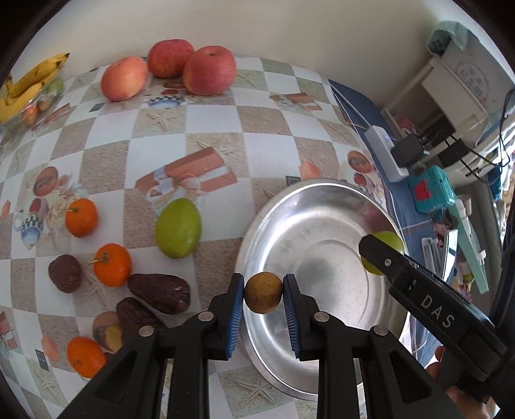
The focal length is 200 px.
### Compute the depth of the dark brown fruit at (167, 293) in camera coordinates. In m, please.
Around 0.123 m.

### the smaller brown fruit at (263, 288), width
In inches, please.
I'd estimate 0.8 in.

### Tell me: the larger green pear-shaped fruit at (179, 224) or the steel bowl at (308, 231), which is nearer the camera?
The larger green pear-shaped fruit is nearer the lens.

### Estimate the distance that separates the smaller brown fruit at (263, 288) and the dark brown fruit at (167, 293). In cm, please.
approx 7.1 cm

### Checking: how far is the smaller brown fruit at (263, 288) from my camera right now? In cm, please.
About 10.5 cm.

